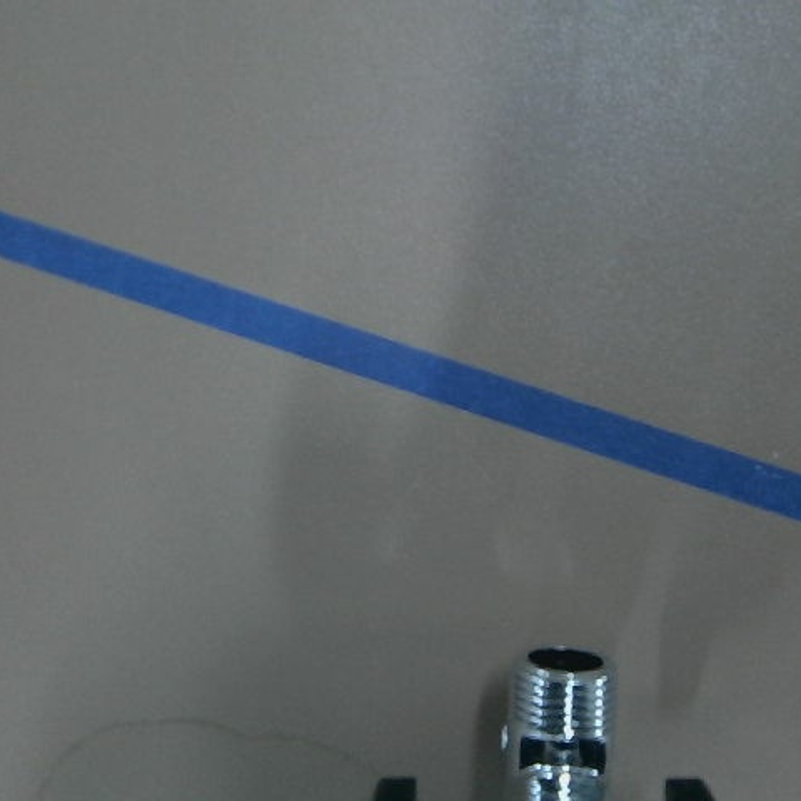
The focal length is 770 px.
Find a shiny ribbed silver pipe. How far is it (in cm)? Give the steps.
Location: (559, 726)
Edges: (506, 723), (611, 723)
Span in pixels = 611 - 506 = 105 px
True span ≈ 2.0 cm
Distance = focal length × true span / span in pixels = 770 × 2.0 / 105 = 14.7 cm
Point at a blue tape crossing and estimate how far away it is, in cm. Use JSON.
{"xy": [526, 408], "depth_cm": 17.2}
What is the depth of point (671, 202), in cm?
16.9
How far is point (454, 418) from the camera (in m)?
0.173
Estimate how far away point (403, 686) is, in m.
0.176
